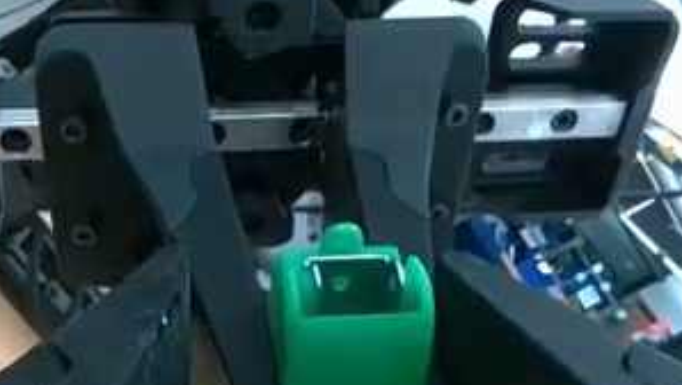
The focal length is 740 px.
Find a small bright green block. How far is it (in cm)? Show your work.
Position in the image: (353, 317)
Edges: (279, 375), (427, 366)
Apparent size = sqrt((427 - 279)^2 + (375 - 366)^2) = 148 px
Real size: about 1.9 cm
Depth = focal length * real size / apparent size = 740 * 1.9 / 148 = 9.5 cm
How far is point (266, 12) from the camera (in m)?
0.159
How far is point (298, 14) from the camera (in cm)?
15.7
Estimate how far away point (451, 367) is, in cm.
9.6
